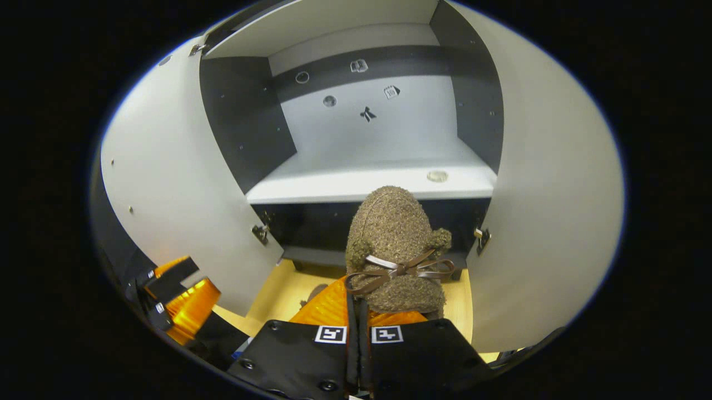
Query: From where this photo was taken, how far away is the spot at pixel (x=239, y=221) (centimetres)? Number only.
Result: 32
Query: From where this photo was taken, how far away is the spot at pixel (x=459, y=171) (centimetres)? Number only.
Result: 25
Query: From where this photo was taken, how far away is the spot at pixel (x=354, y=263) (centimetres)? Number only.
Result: 11
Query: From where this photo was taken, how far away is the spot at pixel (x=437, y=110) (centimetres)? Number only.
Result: 36
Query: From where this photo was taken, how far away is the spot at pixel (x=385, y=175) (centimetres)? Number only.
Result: 29
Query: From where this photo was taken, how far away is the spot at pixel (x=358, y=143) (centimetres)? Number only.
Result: 48
